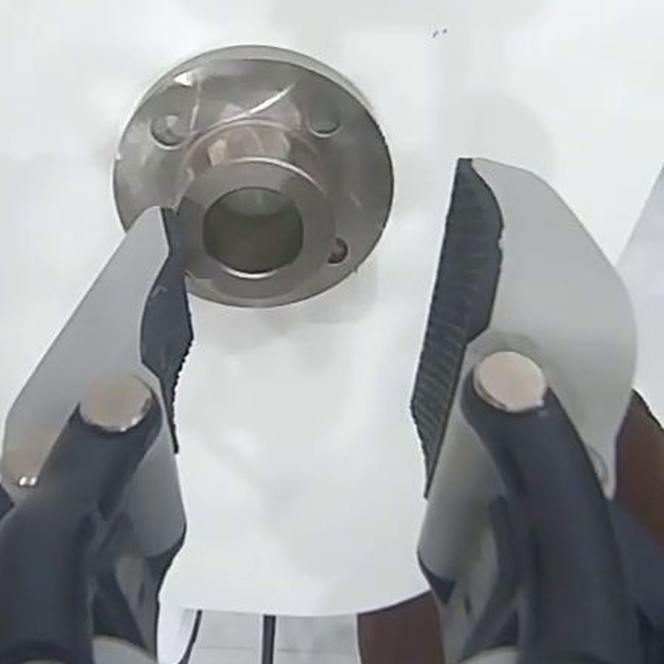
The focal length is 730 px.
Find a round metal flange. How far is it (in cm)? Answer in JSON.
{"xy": [266, 156], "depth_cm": 13.4}
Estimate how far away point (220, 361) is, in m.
0.177
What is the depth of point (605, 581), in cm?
6.7
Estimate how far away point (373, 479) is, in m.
0.201
